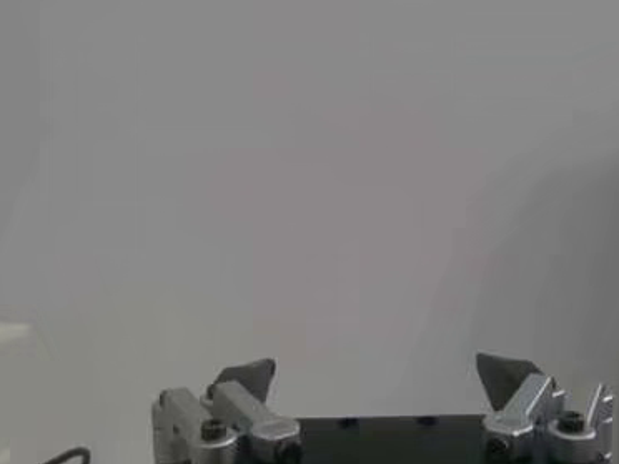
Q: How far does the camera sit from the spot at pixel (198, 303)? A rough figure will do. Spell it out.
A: fifty-seven centimetres
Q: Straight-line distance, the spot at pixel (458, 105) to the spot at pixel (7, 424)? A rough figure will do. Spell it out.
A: fifty-seven centimetres
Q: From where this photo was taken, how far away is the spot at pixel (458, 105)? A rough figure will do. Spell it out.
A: sixty-one centimetres
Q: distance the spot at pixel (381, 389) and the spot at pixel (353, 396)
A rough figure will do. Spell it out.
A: three centimetres
